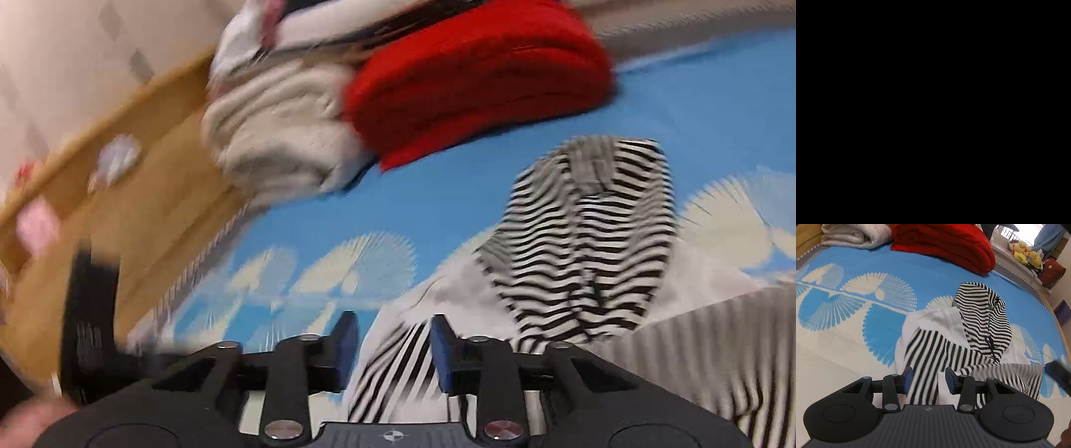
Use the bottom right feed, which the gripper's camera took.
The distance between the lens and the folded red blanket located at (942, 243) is 19.8 inches.
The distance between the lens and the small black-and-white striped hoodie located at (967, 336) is 13.8 inches.
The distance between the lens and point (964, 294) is 17.4 inches.
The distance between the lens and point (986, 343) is 14.0 inches.
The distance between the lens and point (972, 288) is 17.7 inches.
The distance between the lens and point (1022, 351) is 16.3 inches.
